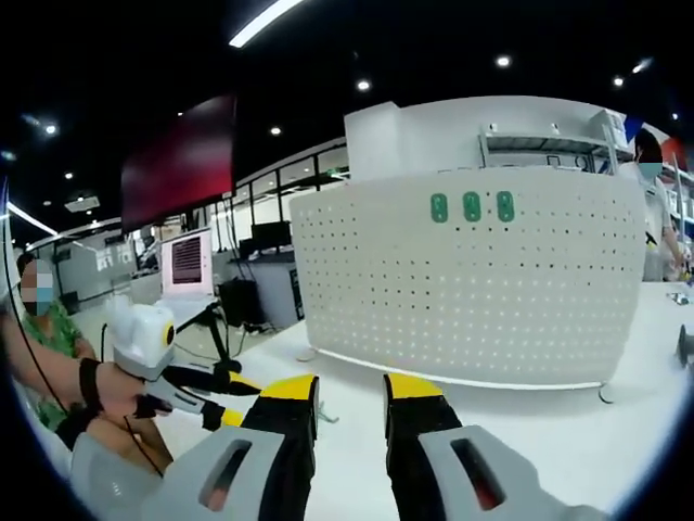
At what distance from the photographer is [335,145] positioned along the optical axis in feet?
11.94

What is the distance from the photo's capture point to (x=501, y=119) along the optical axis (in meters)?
1.81

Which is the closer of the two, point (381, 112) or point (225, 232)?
point (381, 112)

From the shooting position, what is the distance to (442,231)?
326 millimetres

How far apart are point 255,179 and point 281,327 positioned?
3.96 meters

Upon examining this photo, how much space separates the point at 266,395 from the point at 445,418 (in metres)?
0.07

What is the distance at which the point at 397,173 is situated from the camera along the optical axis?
247.5 centimetres

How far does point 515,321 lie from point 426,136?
275.2 centimetres

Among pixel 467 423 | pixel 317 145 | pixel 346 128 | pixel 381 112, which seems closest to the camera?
pixel 467 423

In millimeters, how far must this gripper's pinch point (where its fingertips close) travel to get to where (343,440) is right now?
251

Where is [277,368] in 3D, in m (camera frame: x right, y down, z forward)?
(-0.170, 0.232, 0.477)

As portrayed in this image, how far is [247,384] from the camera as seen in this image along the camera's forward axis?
9.81 inches

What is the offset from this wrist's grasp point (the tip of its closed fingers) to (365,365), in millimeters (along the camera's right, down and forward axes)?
(23, 157, 343)

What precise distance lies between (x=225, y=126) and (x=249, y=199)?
5.14 metres

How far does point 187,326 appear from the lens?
513mm

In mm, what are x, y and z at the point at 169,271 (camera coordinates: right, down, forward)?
(-707, 14, 694)

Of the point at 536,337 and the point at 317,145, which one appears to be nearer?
the point at 536,337

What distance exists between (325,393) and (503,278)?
36.9 centimetres

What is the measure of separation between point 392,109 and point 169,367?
3.06 metres

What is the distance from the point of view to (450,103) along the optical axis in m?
2.08

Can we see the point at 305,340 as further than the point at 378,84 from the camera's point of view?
No

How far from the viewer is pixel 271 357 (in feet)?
1.73

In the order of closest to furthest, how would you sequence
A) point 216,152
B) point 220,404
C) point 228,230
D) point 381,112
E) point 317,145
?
1. point 220,404
2. point 216,152
3. point 381,112
4. point 317,145
5. point 228,230

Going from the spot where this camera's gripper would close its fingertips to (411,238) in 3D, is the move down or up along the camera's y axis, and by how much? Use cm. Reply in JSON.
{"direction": "up", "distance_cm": 10.4}

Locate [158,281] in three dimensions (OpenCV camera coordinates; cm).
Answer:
(-322.3, 22.3, 286.1)

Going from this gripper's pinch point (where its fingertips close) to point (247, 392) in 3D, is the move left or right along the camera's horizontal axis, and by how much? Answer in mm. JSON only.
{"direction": "left", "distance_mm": 144}

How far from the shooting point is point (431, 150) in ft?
7.78
